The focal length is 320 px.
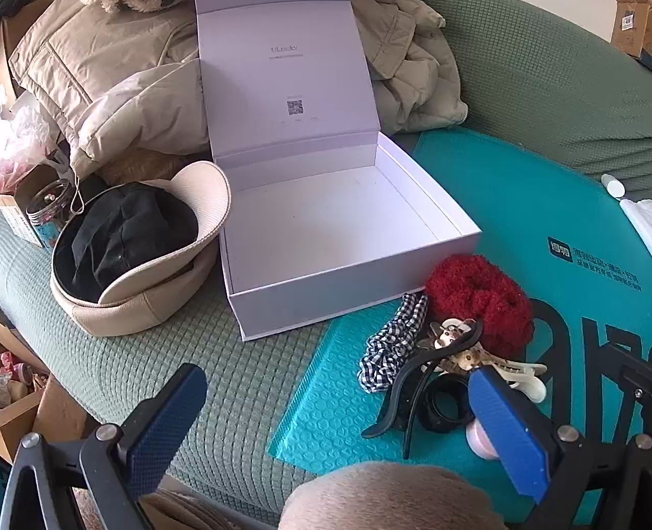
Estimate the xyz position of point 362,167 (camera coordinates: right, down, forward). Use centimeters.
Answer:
(5.7, -15.3, 47.6)

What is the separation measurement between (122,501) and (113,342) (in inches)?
11.59

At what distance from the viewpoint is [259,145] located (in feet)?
1.320

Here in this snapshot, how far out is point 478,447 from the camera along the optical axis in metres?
0.202

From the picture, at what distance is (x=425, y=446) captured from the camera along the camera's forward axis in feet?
0.715

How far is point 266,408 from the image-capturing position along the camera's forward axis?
0.789 ft

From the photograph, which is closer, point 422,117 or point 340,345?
point 340,345

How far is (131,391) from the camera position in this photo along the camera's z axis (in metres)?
0.240

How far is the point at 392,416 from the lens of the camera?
0.212m

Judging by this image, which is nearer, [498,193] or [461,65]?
[498,193]

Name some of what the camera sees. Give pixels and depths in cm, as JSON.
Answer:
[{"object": "cream hat", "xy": [139, 272], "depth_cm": 24.2}]

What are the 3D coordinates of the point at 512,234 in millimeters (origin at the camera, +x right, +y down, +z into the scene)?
(266, -45, 396)

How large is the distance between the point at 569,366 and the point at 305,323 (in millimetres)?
293

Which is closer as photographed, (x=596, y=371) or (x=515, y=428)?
(x=515, y=428)

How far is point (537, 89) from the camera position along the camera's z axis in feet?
1.709

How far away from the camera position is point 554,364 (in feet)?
0.859

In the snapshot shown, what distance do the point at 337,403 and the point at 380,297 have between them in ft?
0.355
